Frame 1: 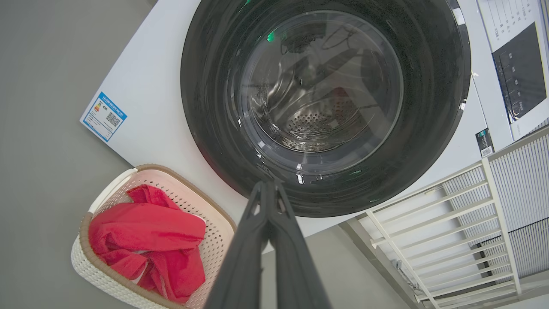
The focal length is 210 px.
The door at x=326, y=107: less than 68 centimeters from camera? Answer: yes
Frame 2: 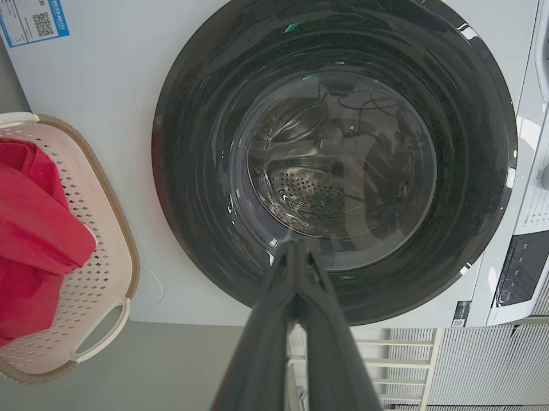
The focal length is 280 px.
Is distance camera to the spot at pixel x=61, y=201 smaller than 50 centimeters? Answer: yes
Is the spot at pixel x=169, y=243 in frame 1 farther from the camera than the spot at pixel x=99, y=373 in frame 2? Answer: no
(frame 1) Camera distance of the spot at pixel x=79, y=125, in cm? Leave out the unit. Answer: 40
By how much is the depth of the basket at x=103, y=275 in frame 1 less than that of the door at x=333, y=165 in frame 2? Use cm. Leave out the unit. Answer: 14
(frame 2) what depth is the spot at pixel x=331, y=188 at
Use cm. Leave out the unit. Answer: 39
